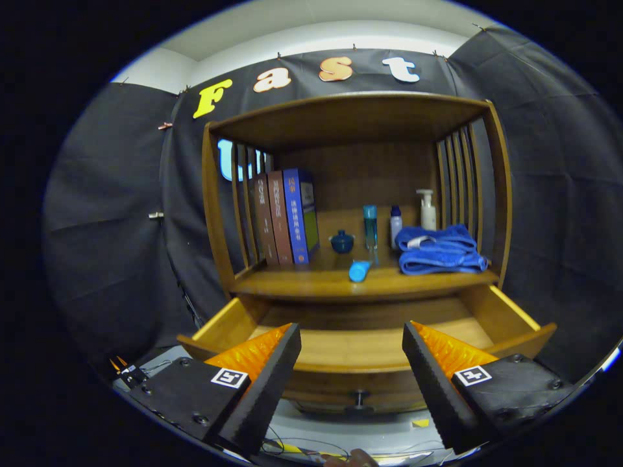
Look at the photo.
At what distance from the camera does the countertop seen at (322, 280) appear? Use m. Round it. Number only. 0.43
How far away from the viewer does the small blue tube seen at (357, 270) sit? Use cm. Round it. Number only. 39
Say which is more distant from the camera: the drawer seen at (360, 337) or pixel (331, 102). drawer seen at (360, 337)
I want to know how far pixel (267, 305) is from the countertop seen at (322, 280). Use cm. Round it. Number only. 20
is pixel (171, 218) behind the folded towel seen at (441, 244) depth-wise yes
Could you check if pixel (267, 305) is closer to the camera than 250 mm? no
